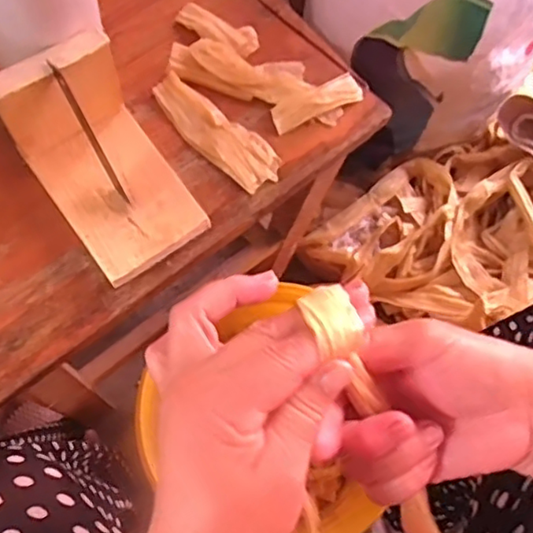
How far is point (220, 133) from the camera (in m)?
0.426
